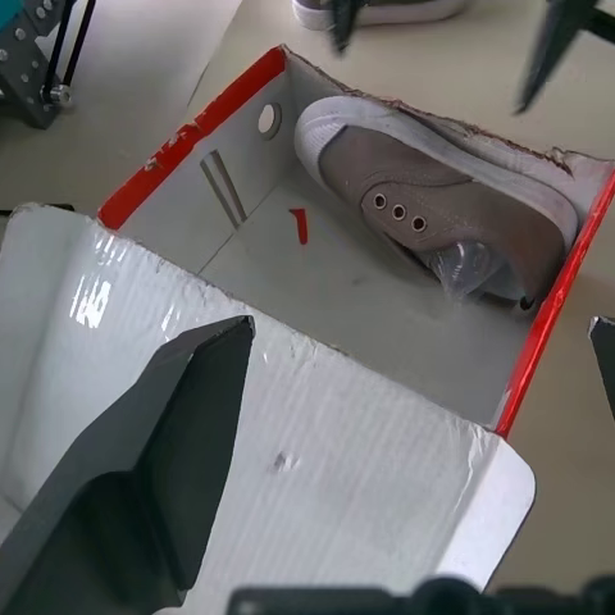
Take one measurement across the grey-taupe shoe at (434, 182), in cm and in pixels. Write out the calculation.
True span ≈ 5.9 cm
Edge pixels: (402, 246), (454, 144)
Span in pixels = √((454 - 402)² + (246 - 144)²) = 114 px
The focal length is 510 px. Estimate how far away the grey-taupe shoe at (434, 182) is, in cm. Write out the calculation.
Depth = focal length × true span / span in pixels = 510 × 5.9 / 114 = 26.4 cm
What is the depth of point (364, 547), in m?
0.173
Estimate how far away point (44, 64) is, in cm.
35.8
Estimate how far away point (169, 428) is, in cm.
6.7
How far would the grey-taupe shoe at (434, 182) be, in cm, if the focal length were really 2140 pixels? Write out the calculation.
Depth = focal length × true span / span in pixels = 2140 × 5.9 / 114 = 110.8 cm
